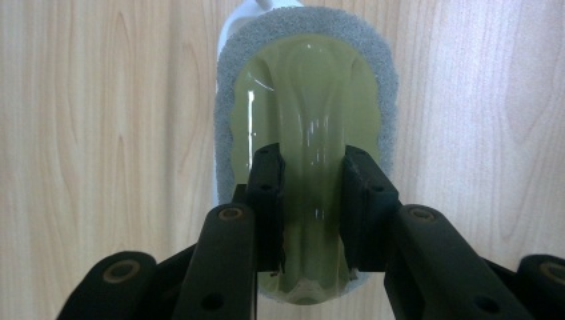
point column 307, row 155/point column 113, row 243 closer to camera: Point column 307, row 155
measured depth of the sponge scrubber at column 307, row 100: 0.094 metres
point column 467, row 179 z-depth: 0.178 metres
